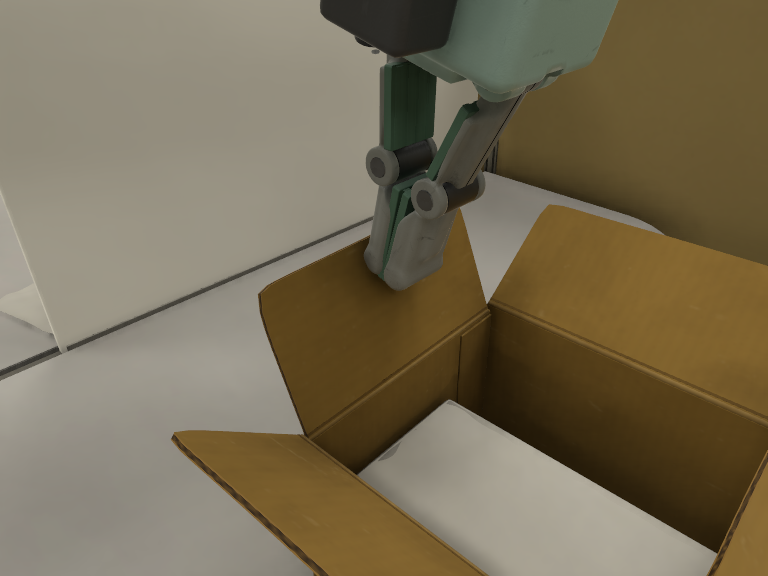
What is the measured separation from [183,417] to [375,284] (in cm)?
20.1

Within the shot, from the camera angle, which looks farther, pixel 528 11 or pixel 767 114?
pixel 767 114

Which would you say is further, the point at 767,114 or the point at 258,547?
the point at 767,114

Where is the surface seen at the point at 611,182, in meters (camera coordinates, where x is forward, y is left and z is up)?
(0.655, -0.249, 0.116)

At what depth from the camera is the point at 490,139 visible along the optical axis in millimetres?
194

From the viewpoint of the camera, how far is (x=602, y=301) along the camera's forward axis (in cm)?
28.3

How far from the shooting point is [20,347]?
0.45 m

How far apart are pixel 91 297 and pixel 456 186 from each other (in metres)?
0.35

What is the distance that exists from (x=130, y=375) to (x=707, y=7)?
568 mm

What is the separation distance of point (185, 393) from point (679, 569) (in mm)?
309

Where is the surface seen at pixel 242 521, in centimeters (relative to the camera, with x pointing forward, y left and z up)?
(32.0, 7.6, -12.5)

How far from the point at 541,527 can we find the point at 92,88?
37.7 centimetres

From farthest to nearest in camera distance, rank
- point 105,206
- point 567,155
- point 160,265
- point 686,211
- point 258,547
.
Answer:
point 567,155
point 686,211
point 160,265
point 105,206
point 258,547

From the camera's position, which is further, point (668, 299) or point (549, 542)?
point (668, 299)

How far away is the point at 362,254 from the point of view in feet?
0.82

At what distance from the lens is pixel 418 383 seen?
0.28 meters

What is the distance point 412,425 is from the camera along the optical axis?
0.29 meters

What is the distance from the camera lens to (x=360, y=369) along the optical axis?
0.825 ft

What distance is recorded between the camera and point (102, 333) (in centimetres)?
46.4

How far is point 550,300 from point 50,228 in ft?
1.10

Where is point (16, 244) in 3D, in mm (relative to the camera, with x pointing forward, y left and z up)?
(598, 368, 44)

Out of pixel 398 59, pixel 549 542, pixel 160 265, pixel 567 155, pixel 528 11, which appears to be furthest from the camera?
pixel 567 155

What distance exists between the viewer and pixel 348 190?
598 millimetres
